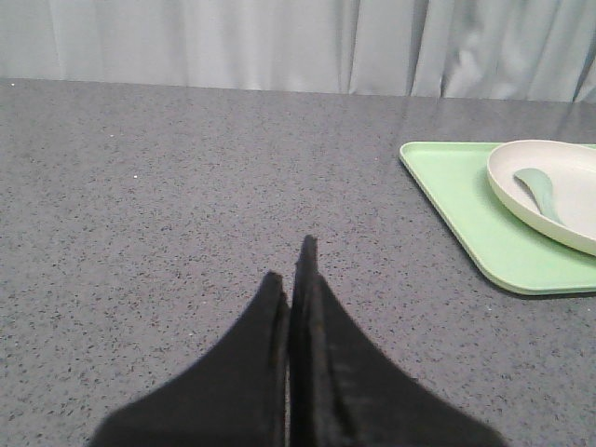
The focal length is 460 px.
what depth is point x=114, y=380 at 28.0 cm
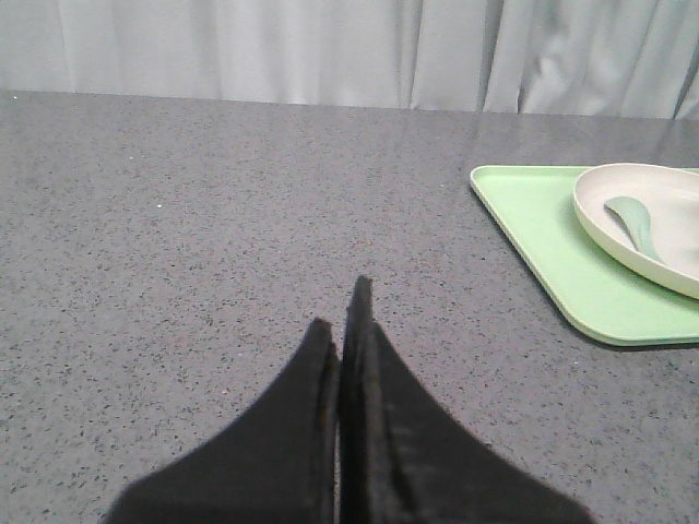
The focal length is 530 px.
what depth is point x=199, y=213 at 47.1 cm
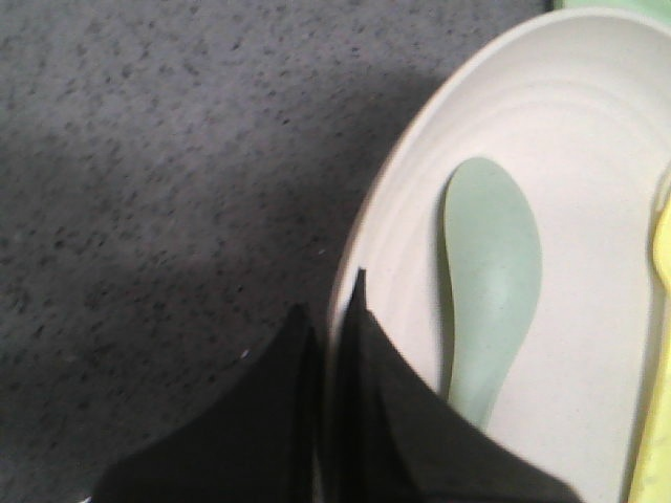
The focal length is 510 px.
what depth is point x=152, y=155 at 18.5 cm
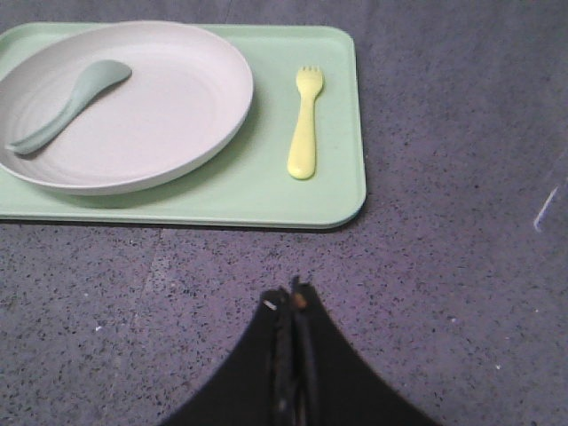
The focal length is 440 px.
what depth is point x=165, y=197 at 33.8 cm
